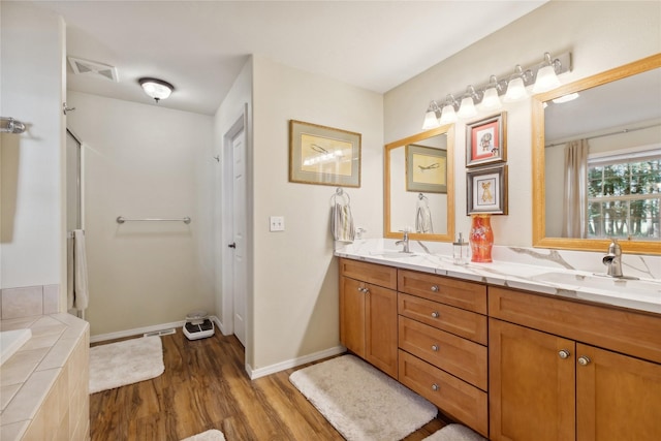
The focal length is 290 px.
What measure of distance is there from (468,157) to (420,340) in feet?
4.14

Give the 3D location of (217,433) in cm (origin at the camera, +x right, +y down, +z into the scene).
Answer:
(-61, 114, 157)

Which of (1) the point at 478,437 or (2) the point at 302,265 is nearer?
(1) the point at 478,437

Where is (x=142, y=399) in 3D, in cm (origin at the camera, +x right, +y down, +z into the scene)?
(-121, 115, 188)

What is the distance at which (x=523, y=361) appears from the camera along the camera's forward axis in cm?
126

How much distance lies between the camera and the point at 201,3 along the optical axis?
1.65 meters

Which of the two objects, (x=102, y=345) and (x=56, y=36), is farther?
(x=102, y=345)

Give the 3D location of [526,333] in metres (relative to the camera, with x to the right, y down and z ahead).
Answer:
(0.84, 0.48, 1.25)

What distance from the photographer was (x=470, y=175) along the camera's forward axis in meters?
2.04

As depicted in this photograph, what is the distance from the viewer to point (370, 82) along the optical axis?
8.43 feet

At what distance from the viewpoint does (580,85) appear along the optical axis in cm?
154

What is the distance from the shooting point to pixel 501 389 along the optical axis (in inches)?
52.7

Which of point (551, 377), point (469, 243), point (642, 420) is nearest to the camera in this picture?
point (642, 420)

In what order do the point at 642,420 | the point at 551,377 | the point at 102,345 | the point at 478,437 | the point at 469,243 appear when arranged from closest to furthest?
the point at 642,420, the point at 551,377, the point at 478,437, the point at 469,243, the point at 102,345

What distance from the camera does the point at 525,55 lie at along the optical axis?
176 cm

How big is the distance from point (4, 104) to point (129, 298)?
1997 millimetres

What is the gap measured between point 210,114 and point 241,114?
119cm

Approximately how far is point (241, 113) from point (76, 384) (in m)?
1.98

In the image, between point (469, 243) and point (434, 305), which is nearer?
point (434, 305)

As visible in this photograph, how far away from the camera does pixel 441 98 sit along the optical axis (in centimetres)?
225

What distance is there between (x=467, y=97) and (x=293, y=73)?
131 cm

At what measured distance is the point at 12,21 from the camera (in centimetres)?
158

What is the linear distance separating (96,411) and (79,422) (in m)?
0.61
